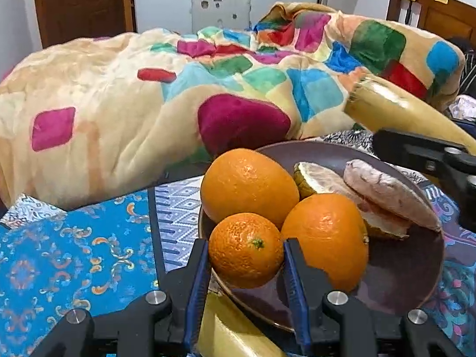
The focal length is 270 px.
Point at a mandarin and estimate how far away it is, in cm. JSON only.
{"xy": [246, 250], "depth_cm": 10.2}
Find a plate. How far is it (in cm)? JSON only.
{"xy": [401, 273], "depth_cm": 16.5}
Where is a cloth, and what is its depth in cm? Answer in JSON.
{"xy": [49, 269], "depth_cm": 16.9}
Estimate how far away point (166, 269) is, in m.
0.182
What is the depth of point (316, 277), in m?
0.086
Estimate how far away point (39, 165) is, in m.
0.354
